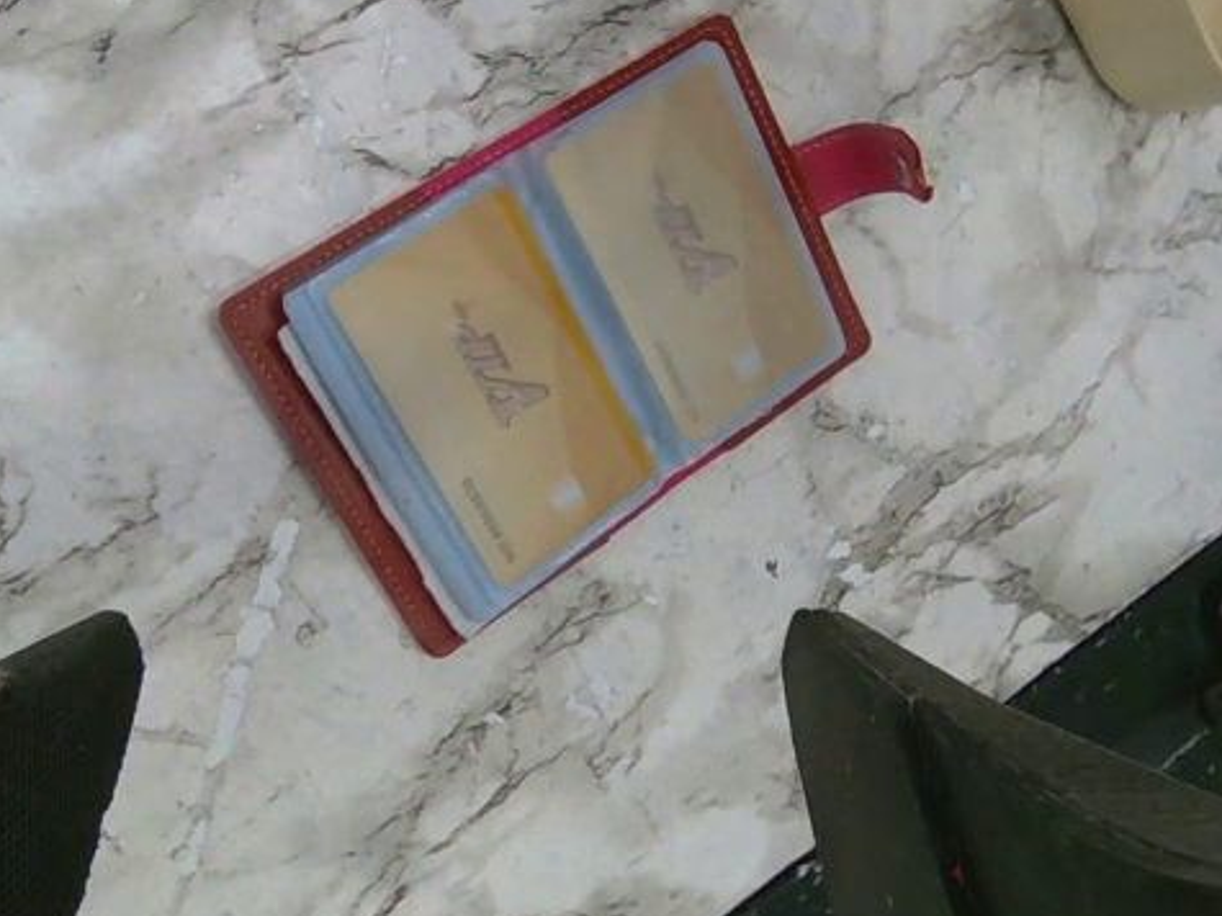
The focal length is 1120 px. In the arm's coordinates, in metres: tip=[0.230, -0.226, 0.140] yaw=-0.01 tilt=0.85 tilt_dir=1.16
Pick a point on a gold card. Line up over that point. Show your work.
Gold card: at (454, 312)
Going straight down, the gripper lands at: (260, 518)
Gap right in the picture ≈ 0.045 m
Gap up in the picture ≈ 0.049 m
Picture right, in the arm's axes = (cos(yaw), sin(yaw)) = (cos(-0.01), sin(-0.01)) = (1.000, -0.010)
Picture up, in the arm's axes = (-sin(yaw), cos(yaw)) = (0.010, 1.000)
Move = gap right × picture right + gap up × picture up = 0.045 × (1.000, -0.010) + 0.049 × (0.010, 1.000) = (0.045, 0.049) m
Goal = tip + move = (0.230, -0.226) + (0.045, 0.049) = (0.275, -0.177) m
Length of the move = √(0.045² + 0.049²) = 0.067 m
Lined up before the move (within 0.02 m)? 0.067 ≥ 0.02, so no
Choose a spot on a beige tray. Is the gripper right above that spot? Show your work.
Beige tray: at (1189, 42)
Going straight down, the gripper lands at: (260, 518)
Gap right in the picture ≈ 0.264 m
Gap up in the picture ≈ 0.130 m
Picture right, in the arm's axes = (cos(yaw), sin(yaw)) = (cos(-0.01), sin(-0.01)) = (1.000, -0.010)
Picture up, in the arm's axes = (-sin(yaw), cos(yaw)) = (0.010, 1.000)
Move = gap right × picture right + gap up × picture up = 0.264 × (1.000, -0.010) + 0.130 × (0.010, 1.000) = (0.265, 0.127) m
Goal = tip + move = (0.230, -0.226) + (0.265, 0.127) = (0.495, -0.099) m
Length of the move = √(0.265² + 0.127²) = 0.294 m
Lined up (within 0.02 m)? 0.294 ≥ 0.02, so no
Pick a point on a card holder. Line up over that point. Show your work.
Card holder: at (562, 325)
Going straight down, the gripper lands at: (260, 518)
Gap right in the picture ≈ 0.074 m
Gap up in the picture ≈ 0.047 m
Picture right, in the arm's axes = (cos(yaw), sin(yaw)) = (cos(-0.01), sin(-0.01)) = (1.000, -0.010)
Picture up, in the arm's axes = (-sin(yaw), cos(yaw)) = (0.010, 1.000)
Move = gap right × picture right + gap up × picture up = 0.074 × (1.000, -0.010) + 0.047 × (0.010, 1.000) = (0.074, 0.046) m
Goal = tip + move = (0.230, -0.226) + (0.074, 0.046) = (0.304, -0.180) m
Length of the move = √(0.074² + 0.046²) = 0.087 m
Lined up before the move (within 0.02 m)? 0.087 ≥ 0.02, so no
